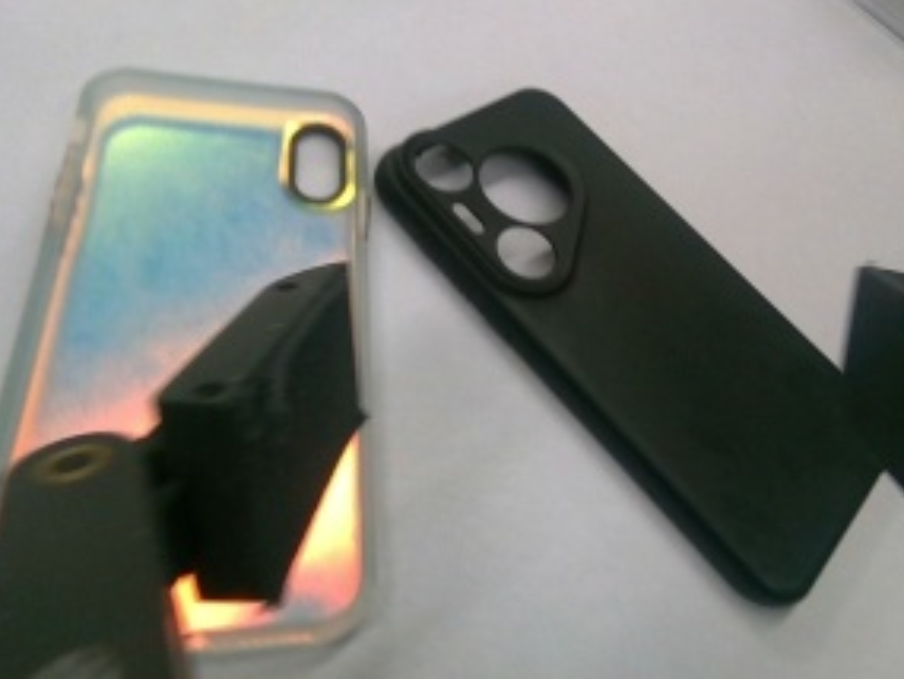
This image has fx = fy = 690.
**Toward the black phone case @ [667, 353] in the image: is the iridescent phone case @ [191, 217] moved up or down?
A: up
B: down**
B

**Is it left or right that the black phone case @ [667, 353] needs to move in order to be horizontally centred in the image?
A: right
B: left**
B

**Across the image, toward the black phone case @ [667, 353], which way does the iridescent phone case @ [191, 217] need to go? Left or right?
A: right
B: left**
A

